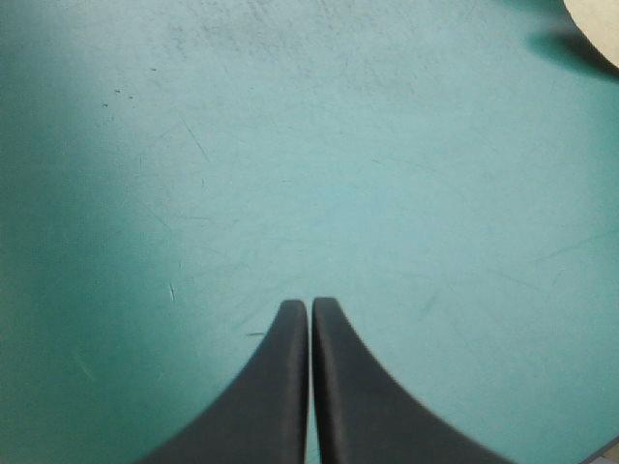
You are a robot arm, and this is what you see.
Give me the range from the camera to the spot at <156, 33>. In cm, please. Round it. Approximately 34 centimetres.
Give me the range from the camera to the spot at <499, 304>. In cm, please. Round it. Depth: 27 centimetres.
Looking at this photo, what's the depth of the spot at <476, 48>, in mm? 367 millimetres from the camera.
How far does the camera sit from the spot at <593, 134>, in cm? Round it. Depth: 34 centimetres.
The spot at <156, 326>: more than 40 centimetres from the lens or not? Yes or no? no
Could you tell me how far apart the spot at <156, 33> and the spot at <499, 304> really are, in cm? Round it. Estimated: 29 centimetres.
